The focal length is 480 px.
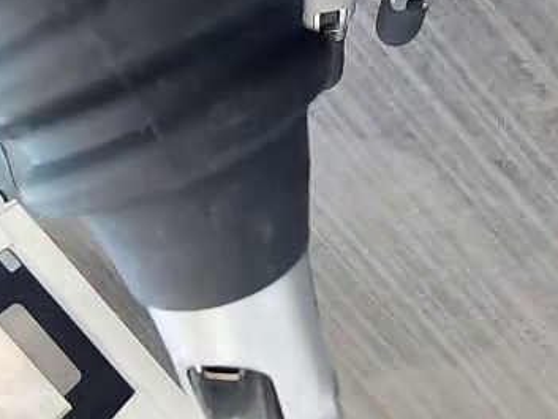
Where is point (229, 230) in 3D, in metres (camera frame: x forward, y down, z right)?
(0.061, 0.003, -0.006)

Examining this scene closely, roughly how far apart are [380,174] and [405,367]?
391 millimetres

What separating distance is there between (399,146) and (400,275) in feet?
0.772

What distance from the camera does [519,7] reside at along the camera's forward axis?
60.6 cm

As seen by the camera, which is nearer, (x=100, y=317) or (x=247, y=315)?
(x=247, y=315)

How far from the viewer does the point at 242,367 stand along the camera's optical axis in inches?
2.81

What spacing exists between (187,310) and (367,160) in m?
0.739

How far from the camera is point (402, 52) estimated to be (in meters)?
0.685

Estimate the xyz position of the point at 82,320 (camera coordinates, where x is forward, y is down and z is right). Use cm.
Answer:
(151.1, 37.3, -65.0)

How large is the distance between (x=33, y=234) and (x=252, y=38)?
1691 millimetres

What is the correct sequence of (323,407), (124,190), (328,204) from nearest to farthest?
(124,190) → (323,407) → (328,204)

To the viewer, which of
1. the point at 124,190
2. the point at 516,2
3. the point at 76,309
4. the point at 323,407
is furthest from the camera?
the point at 76,309

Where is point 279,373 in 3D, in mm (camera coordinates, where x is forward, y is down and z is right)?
(73, 25, 0)

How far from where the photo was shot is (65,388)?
1.422m

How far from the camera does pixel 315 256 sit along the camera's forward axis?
925 mm

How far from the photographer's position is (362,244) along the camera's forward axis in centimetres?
86.7

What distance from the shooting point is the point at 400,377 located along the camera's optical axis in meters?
0.970

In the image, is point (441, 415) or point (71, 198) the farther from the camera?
point (441, 415)

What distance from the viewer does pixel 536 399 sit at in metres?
0.864

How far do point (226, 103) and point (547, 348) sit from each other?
2.903ft

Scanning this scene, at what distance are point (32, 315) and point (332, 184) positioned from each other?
3.710 feet

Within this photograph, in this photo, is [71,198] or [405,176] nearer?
[71,198]

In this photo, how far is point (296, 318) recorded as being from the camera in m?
0.072
